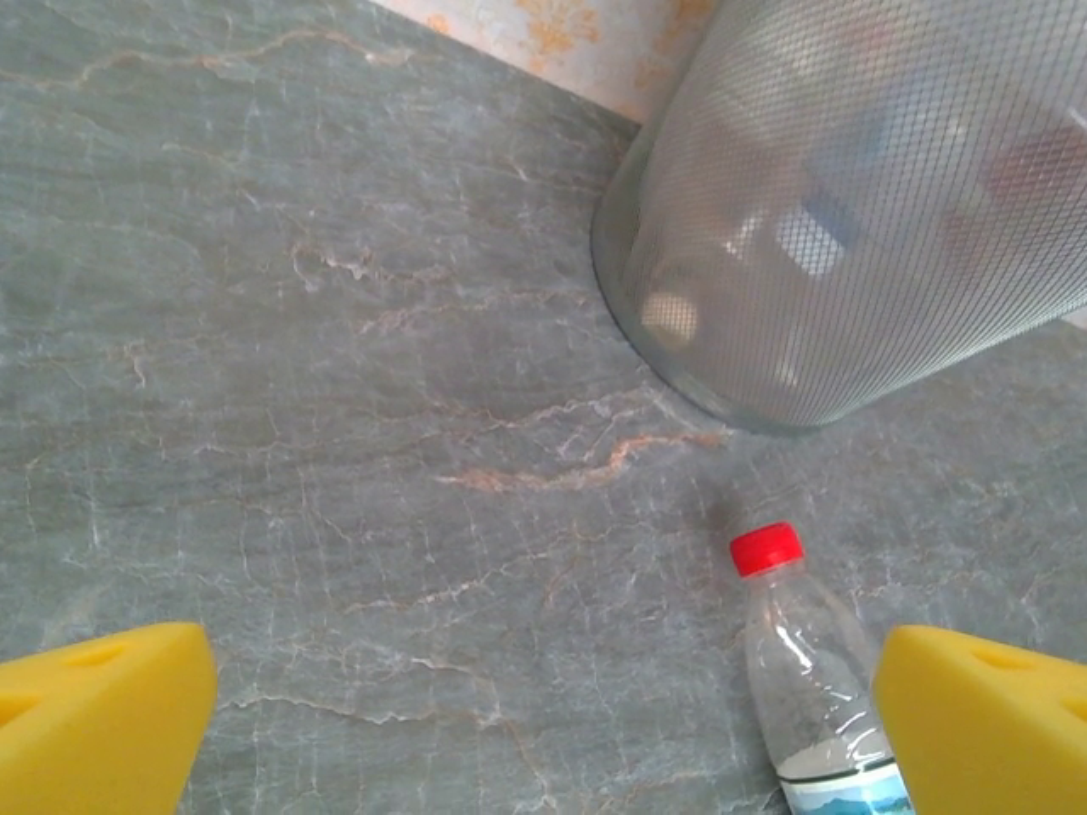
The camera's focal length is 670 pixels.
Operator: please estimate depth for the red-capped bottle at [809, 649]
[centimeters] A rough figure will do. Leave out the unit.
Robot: 31
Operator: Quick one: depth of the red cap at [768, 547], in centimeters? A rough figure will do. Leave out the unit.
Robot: 31
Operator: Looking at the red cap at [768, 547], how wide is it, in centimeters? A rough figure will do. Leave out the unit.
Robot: 2
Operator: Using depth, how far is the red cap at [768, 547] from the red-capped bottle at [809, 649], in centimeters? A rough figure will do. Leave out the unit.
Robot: 5
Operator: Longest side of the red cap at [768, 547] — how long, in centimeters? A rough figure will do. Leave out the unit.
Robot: 3
